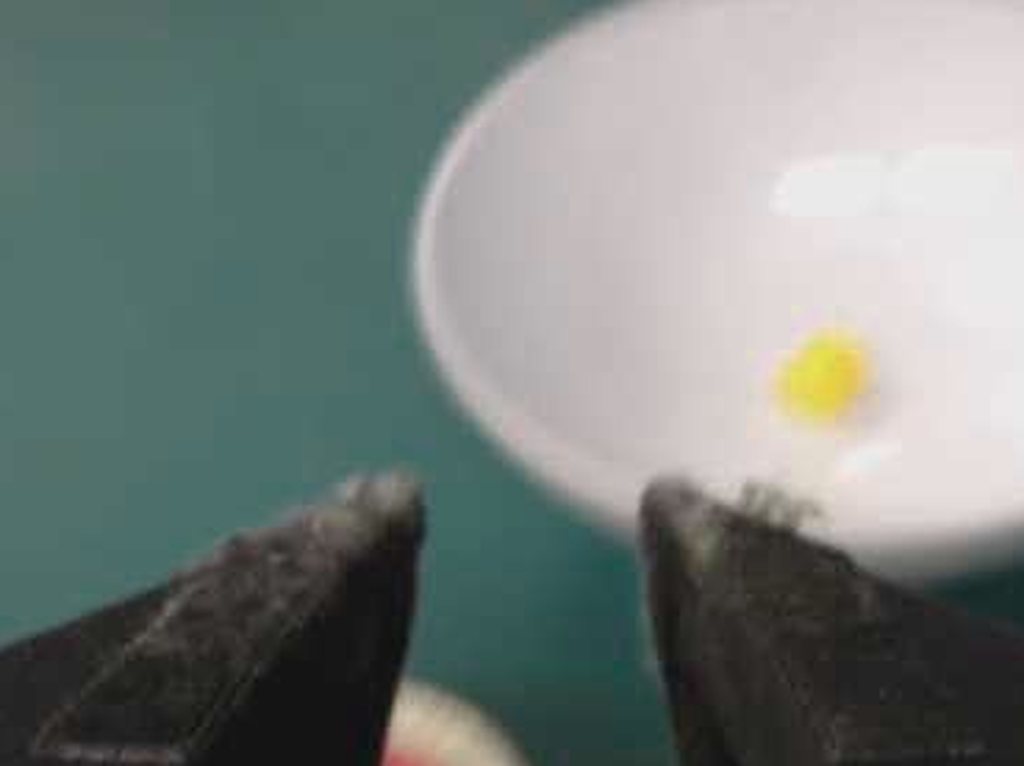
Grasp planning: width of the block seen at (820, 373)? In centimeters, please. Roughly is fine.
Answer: 2 centimeters.
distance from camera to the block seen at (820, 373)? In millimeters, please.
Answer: 352 millimeters.
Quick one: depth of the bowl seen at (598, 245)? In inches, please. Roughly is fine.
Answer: 15 inches.
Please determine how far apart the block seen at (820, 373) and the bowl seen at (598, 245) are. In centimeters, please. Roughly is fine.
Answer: 6 centimeters.
